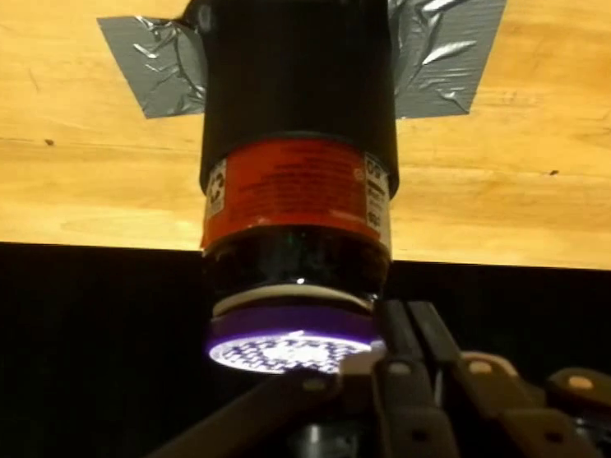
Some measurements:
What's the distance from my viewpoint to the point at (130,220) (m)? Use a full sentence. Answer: The estimated depth of the point at (130,220) from the camera is 0.44 m.
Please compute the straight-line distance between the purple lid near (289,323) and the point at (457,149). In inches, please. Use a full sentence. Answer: The estimated distance from the point at (457,149) to the purple lid near (289,323) is 8 in.
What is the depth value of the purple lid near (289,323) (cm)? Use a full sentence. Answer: Relative to the camera, the purple lid near (289,323) sits at a depth of 19 cm.
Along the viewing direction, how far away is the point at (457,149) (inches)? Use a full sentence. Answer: In camera coordinates, the point at (457,149) has a depth of 14 in.
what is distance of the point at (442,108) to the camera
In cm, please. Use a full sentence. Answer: Relative to the camera, the point at (442,108) sits at a depth of 31 cm.
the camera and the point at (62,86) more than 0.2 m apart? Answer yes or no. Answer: yes
